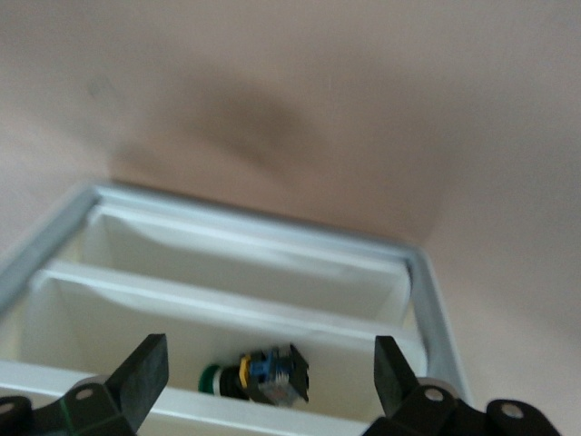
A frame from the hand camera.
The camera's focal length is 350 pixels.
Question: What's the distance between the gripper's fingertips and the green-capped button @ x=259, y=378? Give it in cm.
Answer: 10.1

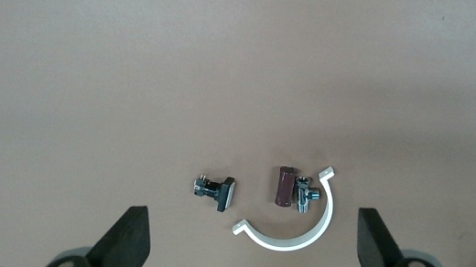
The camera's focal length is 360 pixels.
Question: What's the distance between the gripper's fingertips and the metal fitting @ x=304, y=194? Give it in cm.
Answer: 44.3

